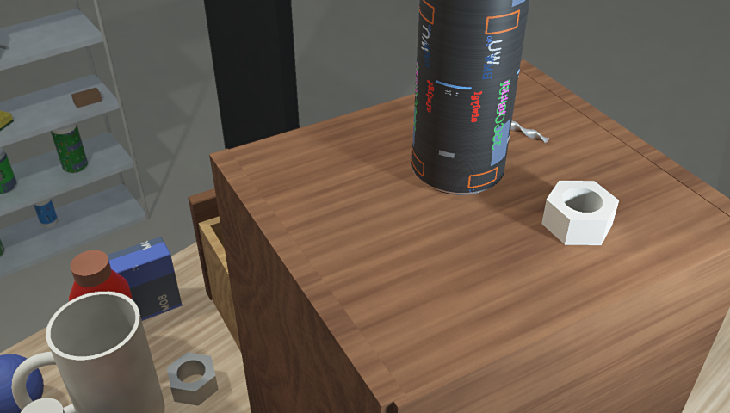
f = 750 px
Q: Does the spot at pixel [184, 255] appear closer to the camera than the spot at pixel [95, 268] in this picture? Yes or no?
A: No
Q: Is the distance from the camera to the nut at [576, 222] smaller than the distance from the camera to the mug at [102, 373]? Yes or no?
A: Yes
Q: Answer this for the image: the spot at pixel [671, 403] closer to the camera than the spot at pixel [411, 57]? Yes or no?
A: Yes
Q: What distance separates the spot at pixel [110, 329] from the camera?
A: 61.9 centimeters
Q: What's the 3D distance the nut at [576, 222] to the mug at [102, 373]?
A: 36.7 centimeters
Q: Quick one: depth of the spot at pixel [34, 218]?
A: 225.8 centimeters
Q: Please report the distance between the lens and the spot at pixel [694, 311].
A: 41.0 centimeters
